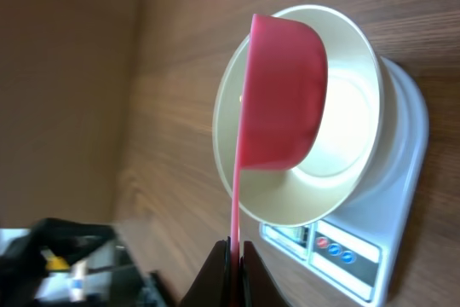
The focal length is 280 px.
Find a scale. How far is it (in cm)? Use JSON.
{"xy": [345, 246], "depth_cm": 25.3}
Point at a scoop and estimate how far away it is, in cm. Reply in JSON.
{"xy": [286, 62], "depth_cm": 9.5}
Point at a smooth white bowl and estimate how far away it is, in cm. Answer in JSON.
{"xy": [288, 197], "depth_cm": 25.6}
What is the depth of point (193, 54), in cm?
54.7
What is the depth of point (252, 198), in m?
0.254
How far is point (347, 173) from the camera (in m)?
0.229
